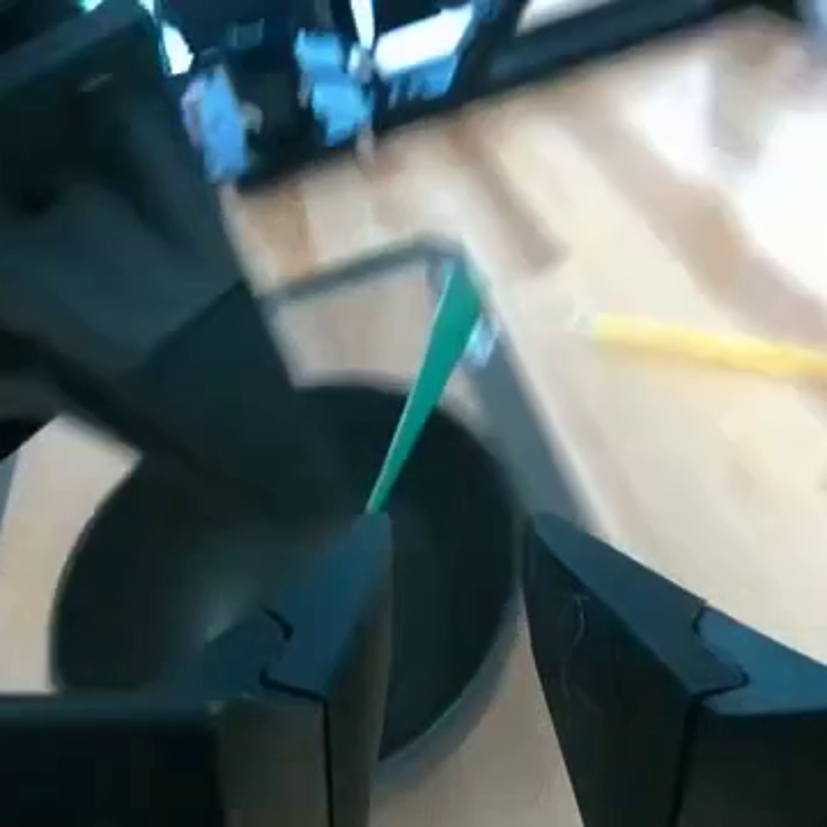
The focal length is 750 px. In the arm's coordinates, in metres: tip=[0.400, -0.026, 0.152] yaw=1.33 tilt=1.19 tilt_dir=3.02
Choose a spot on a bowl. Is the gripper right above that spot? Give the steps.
Bowl: pixel (228, 600)
Where the gripper would land: below the picture
Offset right in the picture ≈ -0.118 m
Offset up in the picture ≈ 0.097 m
Picture right, in the arm's axes = (cos(yaw), sin(yaw)) = (cos(1.33), sin(1.33)) = (0.238, 0.971)
Picture up, in the arm's axes = (-sin(yaw), cos(yaw)) = (-0.971, 0.238)
Move = offset right * picture right + offset up * picture up = -0.118 * (0.238, 0.971) + 0.097 * (-0.971, 0.238) = (-0.122, -0.091) m
Goal = tip + move = (0.400, -0.026) + (-0.122, -0.091) = (0.278, -0.117) m
Length of the move = sqrt((-0.122)^2 + (-0.091)^2) = 0.152 m
Lined up (within 0.02 m)? 0.152 >= 0.02, so no
